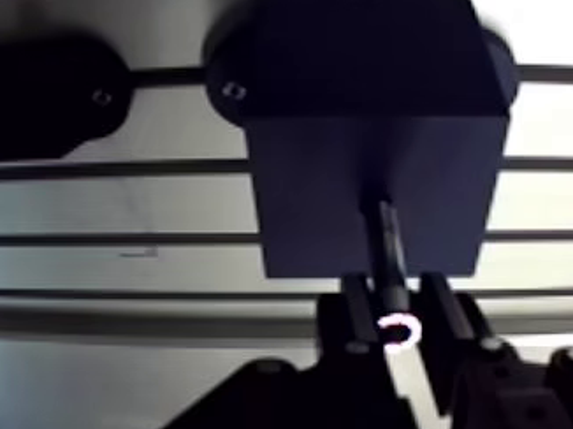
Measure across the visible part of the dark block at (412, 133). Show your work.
Real size ≈ 7.3 cm
Opposite edges: (246, 133), (505, 133)
Size in pixels = 505 − 246 = 259 px
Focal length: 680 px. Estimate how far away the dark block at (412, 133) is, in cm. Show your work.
Depth = focal length × real size / size in pixels = 680 × 7.3 / 259 = 19.2 cm
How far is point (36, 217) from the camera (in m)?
0.329
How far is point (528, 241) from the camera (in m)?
0.325
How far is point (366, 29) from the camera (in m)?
0.207
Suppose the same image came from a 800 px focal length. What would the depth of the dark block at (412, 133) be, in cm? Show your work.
Depth = focal length × real size / size in pixels = 800 × 7.3 / 259 = 22.5 cm
